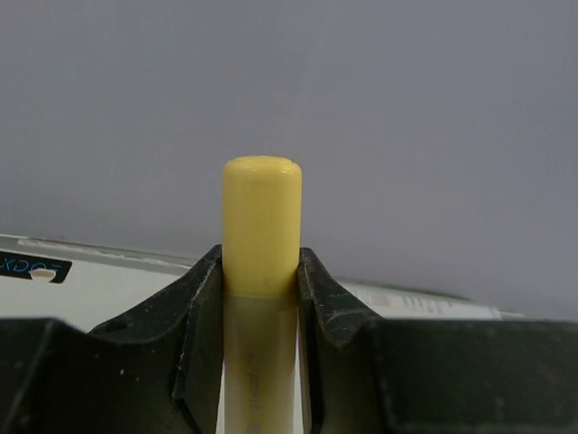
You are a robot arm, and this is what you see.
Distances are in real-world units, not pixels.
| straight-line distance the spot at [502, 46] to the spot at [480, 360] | 16.4 inches |
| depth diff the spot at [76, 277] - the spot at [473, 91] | 2.6 inches |
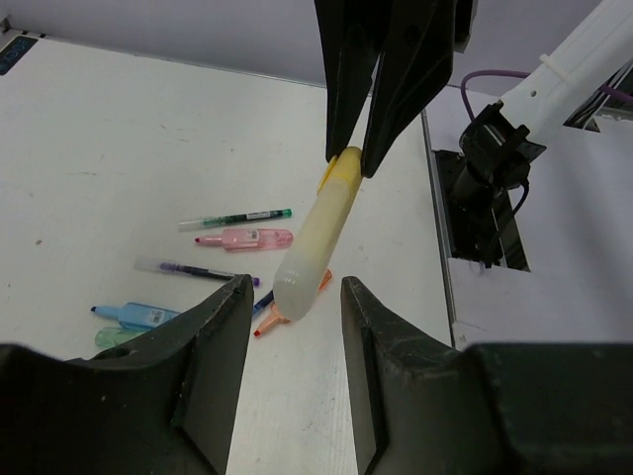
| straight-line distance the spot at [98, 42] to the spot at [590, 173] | 35.6 inches |
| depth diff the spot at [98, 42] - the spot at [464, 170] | 6.7 inches |
